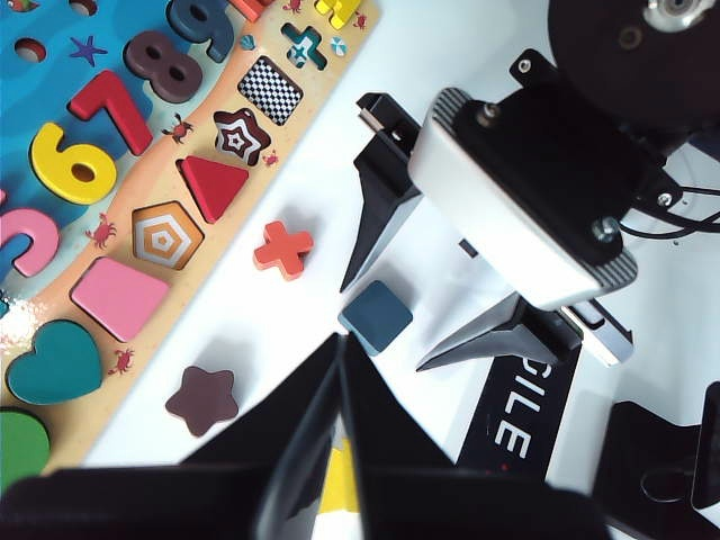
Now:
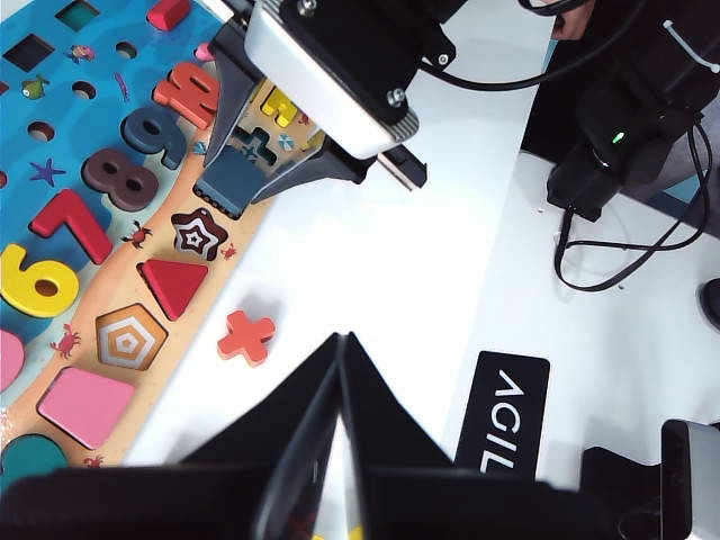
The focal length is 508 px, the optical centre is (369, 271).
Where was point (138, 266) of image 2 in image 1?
[178, 162]
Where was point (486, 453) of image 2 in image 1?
[513, 395]
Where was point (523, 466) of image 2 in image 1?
[549, 412]
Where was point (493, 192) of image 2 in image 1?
hidden
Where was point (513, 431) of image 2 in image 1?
[543, 376]
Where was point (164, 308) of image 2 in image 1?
[202, 210]
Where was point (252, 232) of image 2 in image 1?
[296, 140]
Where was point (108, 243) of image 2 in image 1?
[148, 134]
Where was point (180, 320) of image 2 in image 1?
[217, 223]
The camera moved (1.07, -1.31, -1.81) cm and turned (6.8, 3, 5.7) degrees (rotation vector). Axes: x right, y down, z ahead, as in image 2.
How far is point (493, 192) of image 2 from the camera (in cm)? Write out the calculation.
In image 1: hidden, so can't triangulate
Depth ≈ 50.0 cm
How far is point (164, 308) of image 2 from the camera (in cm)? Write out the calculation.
In image 1: (202, 210)
Lens distortion: small
Corrected for the turn = (202, 210) rotated by (-6.8, -3, -5.7) degrees = (171, 288)
Disparity in y = 288 − 308 = -20 px
Pixels from centre = 288 − 271 = 17 px
Depth = (focal length × move down − pixels from centre × move ahead) ÷ disparity = (508 × (-1.31) − 17 × (-1.81)) ÷ (-20) = (-665.48 − (-30.77)) ÷ (-20) = -634.71 ÷ (-20) = 31.7 cm
